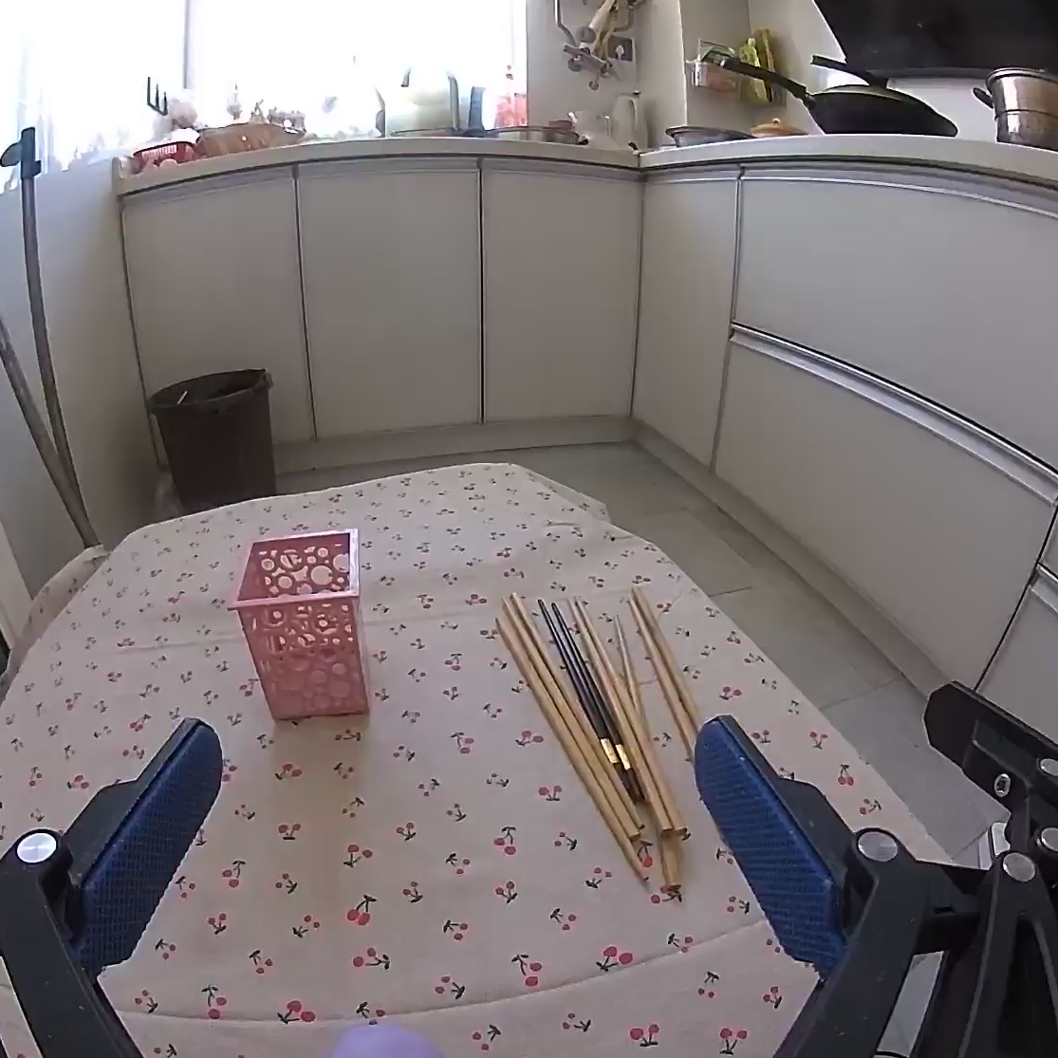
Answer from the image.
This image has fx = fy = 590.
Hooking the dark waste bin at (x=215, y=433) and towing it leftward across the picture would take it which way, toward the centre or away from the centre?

Away from the centre

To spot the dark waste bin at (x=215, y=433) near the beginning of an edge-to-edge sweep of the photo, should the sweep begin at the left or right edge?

Left

